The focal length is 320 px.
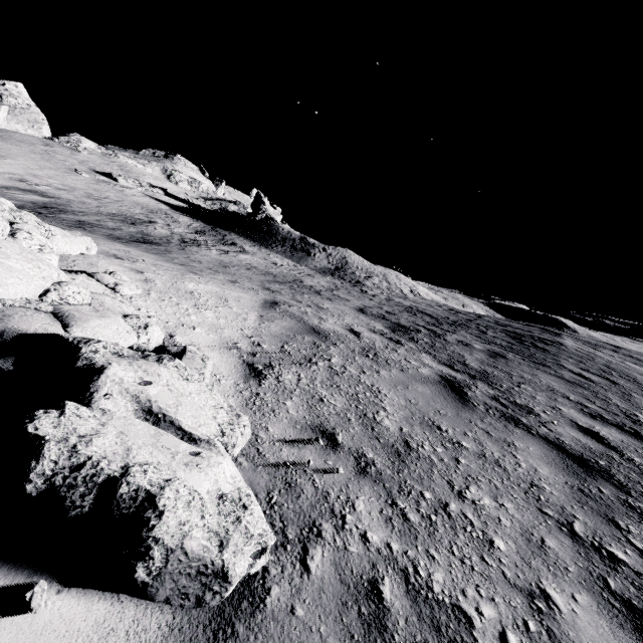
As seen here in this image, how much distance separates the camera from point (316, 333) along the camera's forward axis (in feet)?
19.5

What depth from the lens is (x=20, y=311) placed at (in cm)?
230

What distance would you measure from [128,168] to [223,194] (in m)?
17.7

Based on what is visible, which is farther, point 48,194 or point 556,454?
point 48,194

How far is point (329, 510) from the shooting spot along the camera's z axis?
221 cm

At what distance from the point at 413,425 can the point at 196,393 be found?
7.89 feet

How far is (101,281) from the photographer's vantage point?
143 inches

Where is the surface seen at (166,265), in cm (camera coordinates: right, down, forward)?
(-374, -134, 774)

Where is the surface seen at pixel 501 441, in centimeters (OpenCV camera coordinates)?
(209, 139, 373)

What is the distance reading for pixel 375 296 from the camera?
17703 millimetres

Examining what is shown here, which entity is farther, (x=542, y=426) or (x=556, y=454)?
(x=542, y=426)

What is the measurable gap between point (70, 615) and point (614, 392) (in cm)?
958

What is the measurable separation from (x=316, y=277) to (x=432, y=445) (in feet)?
56.4

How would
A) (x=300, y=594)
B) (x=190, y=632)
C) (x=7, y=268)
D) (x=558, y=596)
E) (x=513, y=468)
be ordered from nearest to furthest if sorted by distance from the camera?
(x=190, y=632)
(x=300, y=594)
(x=558, y=596)
(x=7, y=268)
(x=513, y=468)

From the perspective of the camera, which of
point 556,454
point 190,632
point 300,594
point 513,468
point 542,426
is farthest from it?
point 542,426

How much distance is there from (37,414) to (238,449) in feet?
3.83

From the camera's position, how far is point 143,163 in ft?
148

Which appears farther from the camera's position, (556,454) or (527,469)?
(556,454)

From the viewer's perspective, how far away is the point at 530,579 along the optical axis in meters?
2.08

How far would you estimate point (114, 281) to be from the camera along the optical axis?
147 inches

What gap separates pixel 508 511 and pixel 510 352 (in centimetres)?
759

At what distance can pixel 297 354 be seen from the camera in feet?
15.6

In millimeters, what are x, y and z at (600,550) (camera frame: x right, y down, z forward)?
(2146, 1759, 2475)
